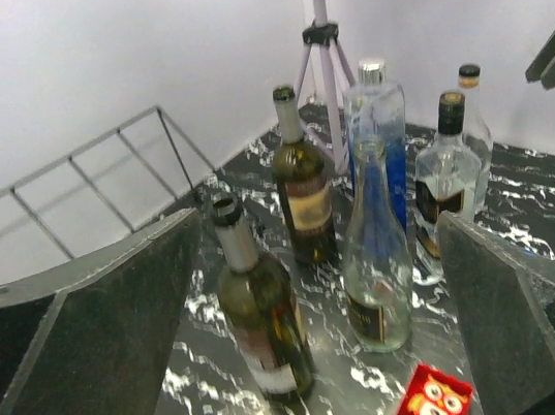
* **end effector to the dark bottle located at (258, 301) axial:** 66 millimeters
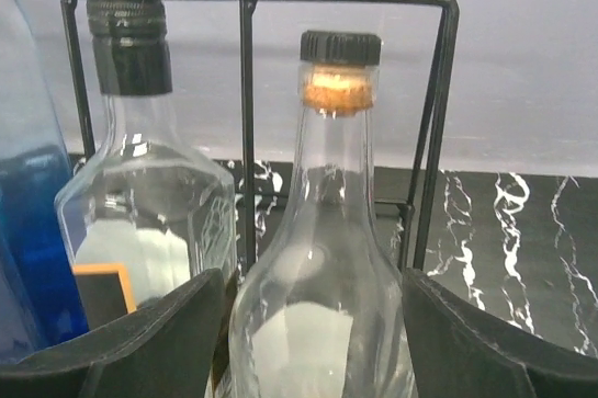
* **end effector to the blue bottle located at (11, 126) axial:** 79 millimeters
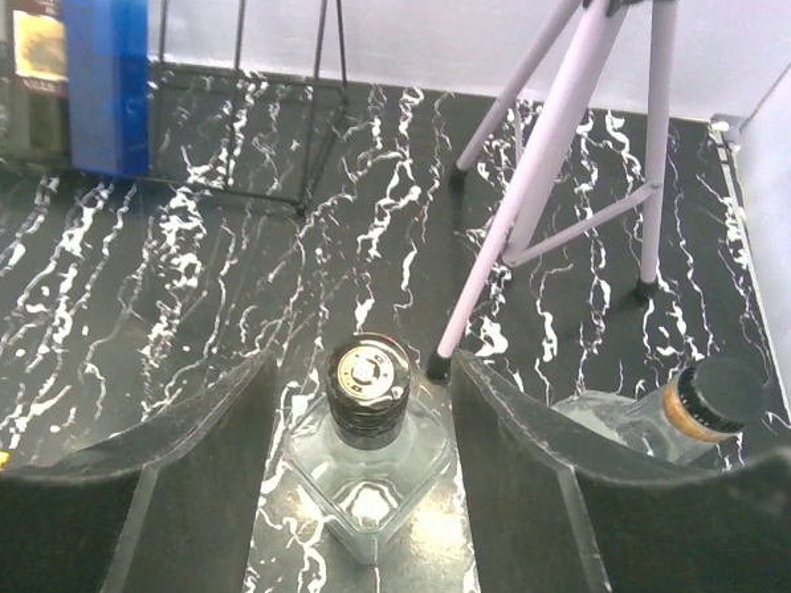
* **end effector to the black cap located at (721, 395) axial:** 15 millimeters
